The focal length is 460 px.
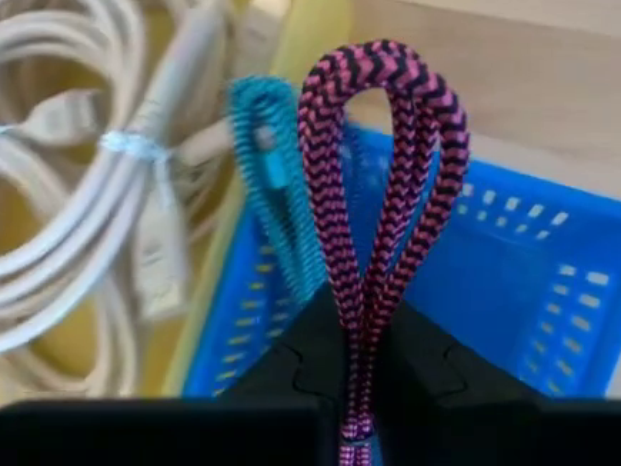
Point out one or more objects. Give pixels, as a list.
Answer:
- teal braided cable [269,169]
- pink-and-black braided USB cable [379,169]
- pink cable [360,305]

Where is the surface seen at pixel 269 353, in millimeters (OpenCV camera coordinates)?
(-6, 18, 71)

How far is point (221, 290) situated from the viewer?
0.150m

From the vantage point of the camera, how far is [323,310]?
0.289 feet

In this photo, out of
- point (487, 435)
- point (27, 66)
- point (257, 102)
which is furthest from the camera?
point (27, 66)

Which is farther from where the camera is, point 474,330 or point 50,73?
point 50,73

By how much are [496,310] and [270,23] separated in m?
0.145

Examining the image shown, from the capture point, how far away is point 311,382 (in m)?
0.062

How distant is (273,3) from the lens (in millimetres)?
186

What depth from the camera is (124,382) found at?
19.1 centimetres

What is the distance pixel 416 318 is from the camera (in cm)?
8.5

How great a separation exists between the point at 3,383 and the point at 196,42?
8.44 inches

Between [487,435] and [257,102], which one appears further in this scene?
[257,102]

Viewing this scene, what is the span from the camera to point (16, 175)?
0.184m

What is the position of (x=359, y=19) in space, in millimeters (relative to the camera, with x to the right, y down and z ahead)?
(22, -96, 205)

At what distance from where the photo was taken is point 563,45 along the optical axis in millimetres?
177

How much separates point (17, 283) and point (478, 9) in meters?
0.206

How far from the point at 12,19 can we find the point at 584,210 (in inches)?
9.12
